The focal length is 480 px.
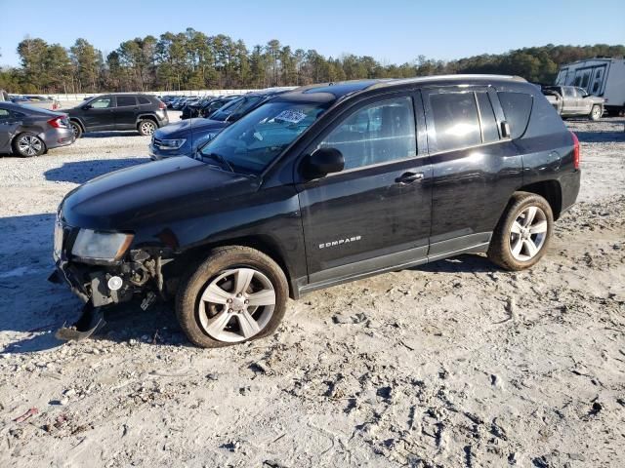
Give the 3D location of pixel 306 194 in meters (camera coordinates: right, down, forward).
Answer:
(-0.05, -0.30, 3.60)

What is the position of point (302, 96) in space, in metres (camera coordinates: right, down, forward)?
(-0.09, -1.27, 4.42)

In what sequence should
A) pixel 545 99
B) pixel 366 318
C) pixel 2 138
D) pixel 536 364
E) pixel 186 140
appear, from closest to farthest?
pixel 536 364, pixel 366 318, pixel 545 99, pixel 186 140, pixel 2 138

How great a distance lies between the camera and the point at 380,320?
3.96 m

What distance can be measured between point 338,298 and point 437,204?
1.21 metres

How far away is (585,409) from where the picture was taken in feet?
9.32

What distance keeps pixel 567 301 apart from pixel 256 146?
3044 mm

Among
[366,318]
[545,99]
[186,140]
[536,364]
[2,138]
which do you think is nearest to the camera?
[536,364]

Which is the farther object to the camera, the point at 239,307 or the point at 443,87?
the point at 443,87

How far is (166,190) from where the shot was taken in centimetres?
357

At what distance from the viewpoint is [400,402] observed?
9.59 ft

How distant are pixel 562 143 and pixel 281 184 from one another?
313 cm

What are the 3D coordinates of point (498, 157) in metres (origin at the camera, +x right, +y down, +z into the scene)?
(1.70, -0.70, 4.40)

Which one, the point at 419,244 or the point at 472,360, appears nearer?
the point at 472,360

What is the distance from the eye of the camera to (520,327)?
3822 mm

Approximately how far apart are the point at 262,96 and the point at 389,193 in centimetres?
879

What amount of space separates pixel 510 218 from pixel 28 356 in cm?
421

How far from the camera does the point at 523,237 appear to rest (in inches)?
189

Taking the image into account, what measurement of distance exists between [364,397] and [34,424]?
76.1 inches

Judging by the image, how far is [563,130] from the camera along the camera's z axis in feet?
16.4

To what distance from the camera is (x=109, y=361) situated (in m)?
3.40

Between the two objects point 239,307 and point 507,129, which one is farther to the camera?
point 507,129

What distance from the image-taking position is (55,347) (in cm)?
354
